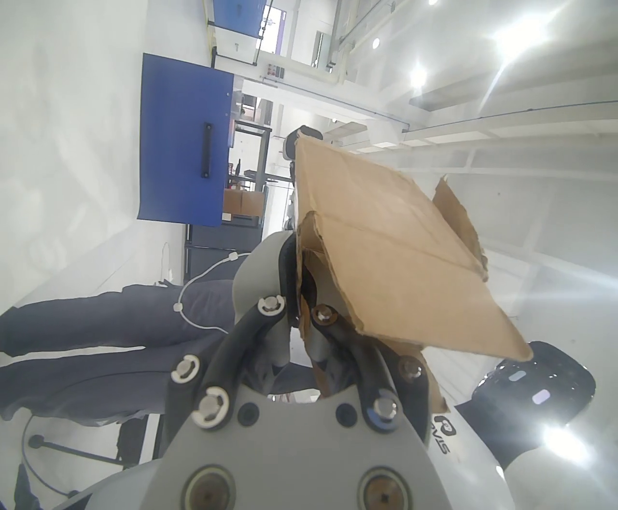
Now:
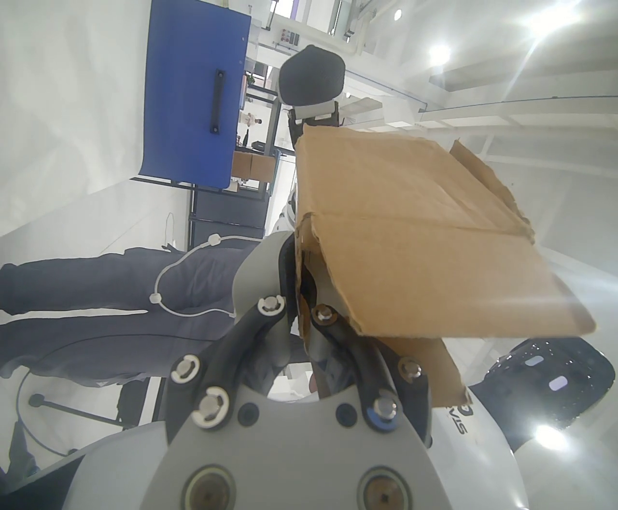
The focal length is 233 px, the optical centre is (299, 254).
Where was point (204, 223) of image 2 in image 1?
[200, 250]
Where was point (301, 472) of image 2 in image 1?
on the gripper
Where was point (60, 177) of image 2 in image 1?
[66, 240]
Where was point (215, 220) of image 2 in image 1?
[211, 247]
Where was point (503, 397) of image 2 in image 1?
[490, 413]
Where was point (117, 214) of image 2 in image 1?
[114, 248]
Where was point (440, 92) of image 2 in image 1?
[421, 113]
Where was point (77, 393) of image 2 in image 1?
[76, 433]
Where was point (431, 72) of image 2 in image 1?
[410, 95]
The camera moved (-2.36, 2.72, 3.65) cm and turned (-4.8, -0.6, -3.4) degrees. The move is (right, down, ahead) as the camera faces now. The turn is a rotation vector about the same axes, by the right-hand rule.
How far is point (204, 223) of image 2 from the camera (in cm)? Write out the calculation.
Same point in image 1: (200, 250)
Lens distortion: small
With the camera's turn undone = (200, 250) rotated by (4.8, 0.6, 3.4) degrees = (203, 225)
Disparity in y = 225 - 223 = 2 px, too small to triangulate
Depth by eye ~ 432.9 cm
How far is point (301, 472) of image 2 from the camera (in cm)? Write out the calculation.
Same point in image 1: it moves with the camera, so can't triangulate
Depth by eye ~ 4.9 cm
